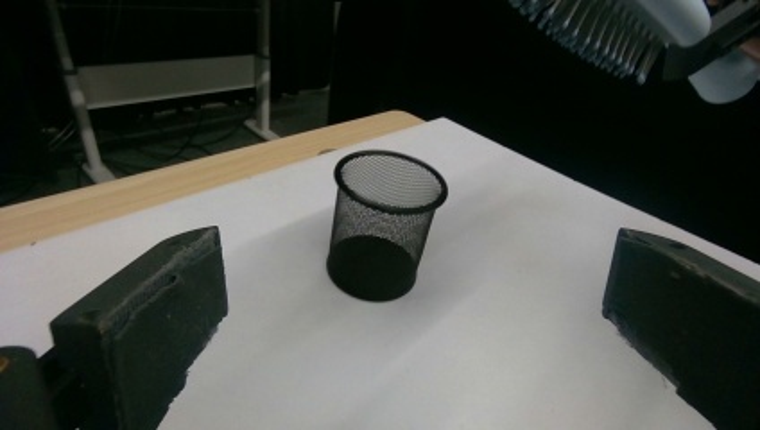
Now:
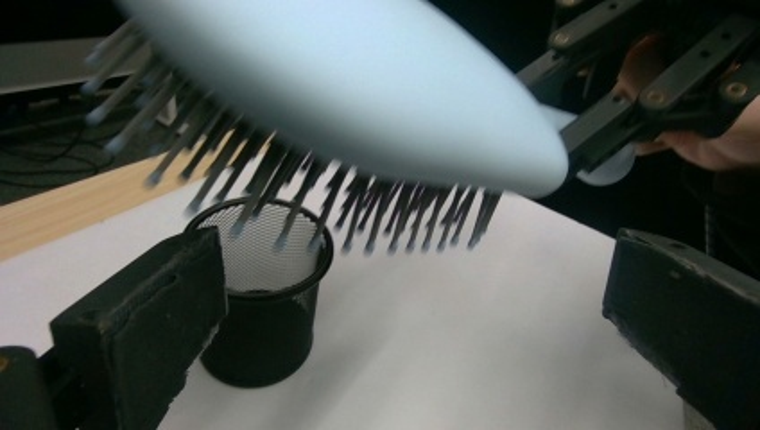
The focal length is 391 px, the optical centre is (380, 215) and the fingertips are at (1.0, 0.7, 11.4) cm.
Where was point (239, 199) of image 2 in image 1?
[369, 152]
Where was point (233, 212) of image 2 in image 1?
[362, 160]
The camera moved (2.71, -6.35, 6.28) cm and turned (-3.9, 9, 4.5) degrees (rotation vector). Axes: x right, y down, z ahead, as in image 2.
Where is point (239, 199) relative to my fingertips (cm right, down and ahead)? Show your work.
Match in image 1: (369, 152)
Lens distortion: small
With the camera's turn undone = (369, 152) rotated by (3.9, -9, -4.5) degrees = (300, 126)
Disparity in y = 126 - 199 = -73 px
Pixels from centre = 126 - 215 = -89 px
Depth = (focal length * move down - pixels from centre * move ahead) / disparity = (391 * (-6.35) - (-89) * 6.28) / (-73) = (-2482.85 - (-558.92)) / (-73) = -1923.93 / (-73) = 26.4 cm
Right of the camera = (x - centre x) * depth / focal length = (239 - 380) * 26.4 / 391 = -9.5 cm
Down from the camera = (y - centre y) * depth / focal length = (199 - 215) * 26.4 / 391 = -1.1 cm
From the fingertips = (right, down, depth) - fingertips = (-9.5, -1.1, 26.4) - (1.0, 0.7, 11.4) = (-10.5, -1.8, 15.0) cm
Would closing now pinch that exact spot? no
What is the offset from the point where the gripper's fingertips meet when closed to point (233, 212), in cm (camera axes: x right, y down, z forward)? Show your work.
Match in image 1: (362, 160)
Lens distortion: small
With the camera's turn undone = (362, 160) rotated by (3.9, -9, -4.5) degrees = (293, 135)
Disparity in y = 135 - 212 = -77 px
Pixels from centre = 135 - 215 = -80 px
Depth = (focal length * move down - pixels from centre * move ahead) / disparity = (391 * (-6.35) - (-80) * 6.28) / (-77) = (-2482.85 - (-502.4)) / (-77) = -1980.45 / (-77) = 25.7 cm
Right of the camera = (x - centre x) * depth / focal length = (233 - 380) * 25.7 / 391 = -9.7 cm
Down from the camera = (y - centre y) * depth / focal length = (212 - 215) * 25.7 / 391 = -0.2 cm
From the fingertips = (right, down, depth) - fingertips = (-9.7, -0.2, 25.7) - (1.0, 0.7, 11.4) = (-10.7, -0.9, 14.3) cm
Would closing now pinch that exact spot? no
